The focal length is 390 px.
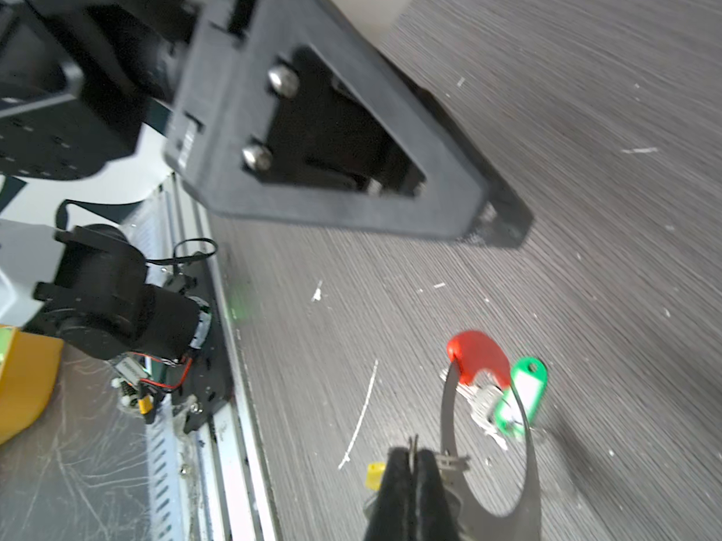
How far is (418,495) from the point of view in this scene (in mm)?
78

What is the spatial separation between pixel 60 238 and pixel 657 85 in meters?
0.486

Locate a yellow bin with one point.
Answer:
[17, 406]

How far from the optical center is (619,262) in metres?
0.239

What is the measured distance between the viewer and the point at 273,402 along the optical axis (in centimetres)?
36.8

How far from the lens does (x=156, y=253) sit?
0.589 meters

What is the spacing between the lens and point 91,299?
1.152ft

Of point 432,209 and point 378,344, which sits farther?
point 378,344

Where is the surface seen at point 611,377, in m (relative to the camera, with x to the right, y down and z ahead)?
(0.151, 0.060, 0.222)

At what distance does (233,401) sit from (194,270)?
0.579 ft

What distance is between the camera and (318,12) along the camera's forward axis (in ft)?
0.323

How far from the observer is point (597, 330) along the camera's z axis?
0.769 ft

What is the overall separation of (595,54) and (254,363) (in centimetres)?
40.6

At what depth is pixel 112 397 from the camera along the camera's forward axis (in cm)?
50.5

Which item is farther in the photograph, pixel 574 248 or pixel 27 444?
pixel 27 444

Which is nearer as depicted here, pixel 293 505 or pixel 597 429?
pixel 597 429

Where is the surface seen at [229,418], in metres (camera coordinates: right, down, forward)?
(-0.119, 0.128, 0.392)

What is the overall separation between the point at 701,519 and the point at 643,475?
28 millimetres
